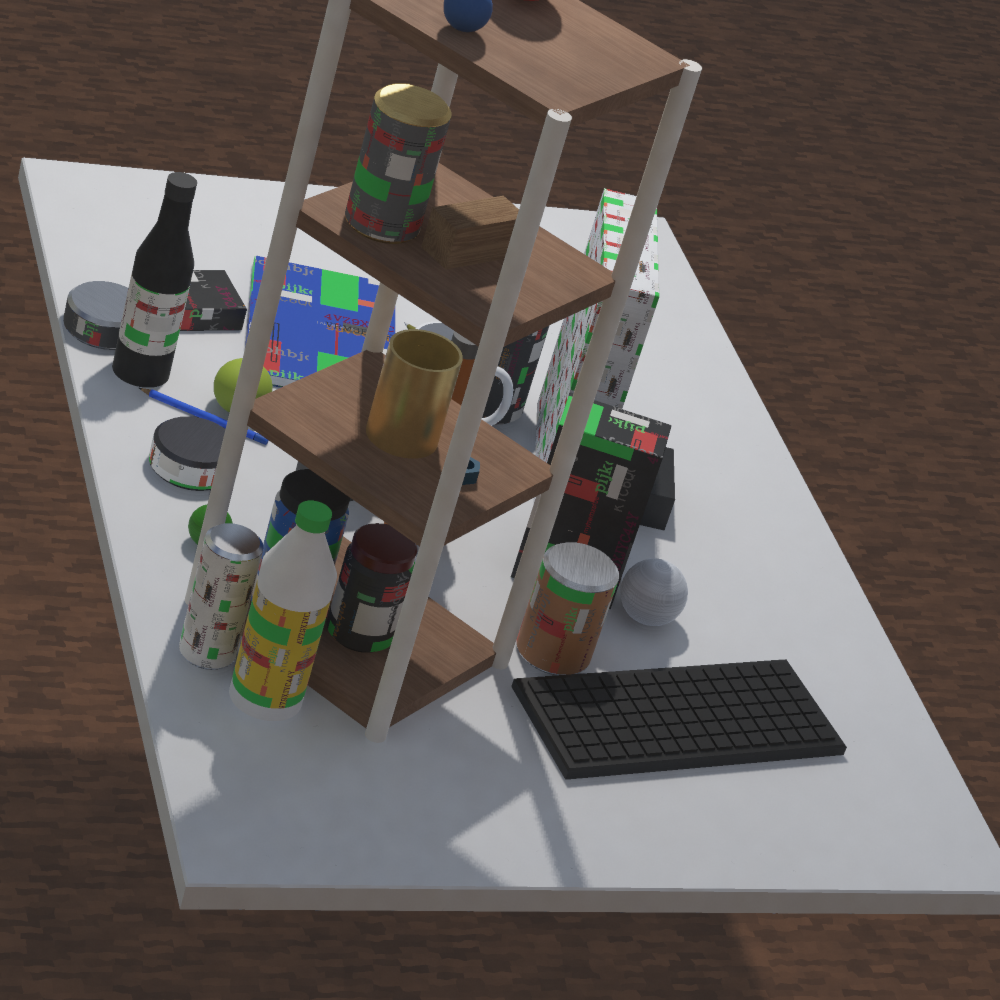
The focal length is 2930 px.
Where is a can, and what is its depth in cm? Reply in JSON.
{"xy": [95, 313], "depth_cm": 303.6}
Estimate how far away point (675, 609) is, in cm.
286.4
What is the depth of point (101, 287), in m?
3.08
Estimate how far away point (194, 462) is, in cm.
286.7
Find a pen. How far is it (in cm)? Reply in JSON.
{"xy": [198, 413], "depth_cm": 298.8}
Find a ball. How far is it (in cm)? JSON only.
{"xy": [654, 592], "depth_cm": 285.2}
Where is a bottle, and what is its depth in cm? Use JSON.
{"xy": [286, 619], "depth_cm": 256.7}
